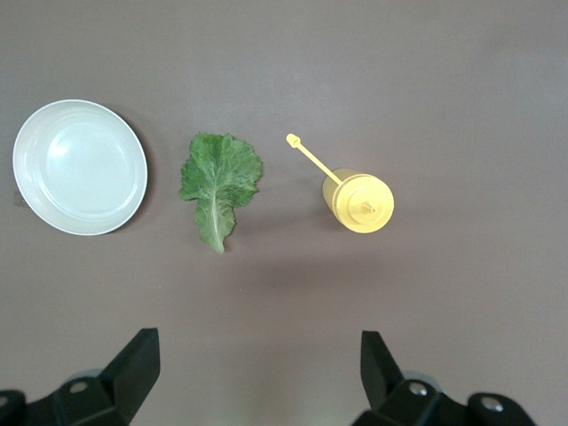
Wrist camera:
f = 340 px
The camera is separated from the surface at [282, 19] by 48.3 cm.
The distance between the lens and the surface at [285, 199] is 52.9 cm.
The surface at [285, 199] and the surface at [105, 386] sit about 42.7 cm from each other.
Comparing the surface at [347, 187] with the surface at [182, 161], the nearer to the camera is the surface at [347, 187].
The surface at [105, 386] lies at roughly 11.3 cm from the camera.
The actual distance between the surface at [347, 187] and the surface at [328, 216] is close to 17.7 cm.
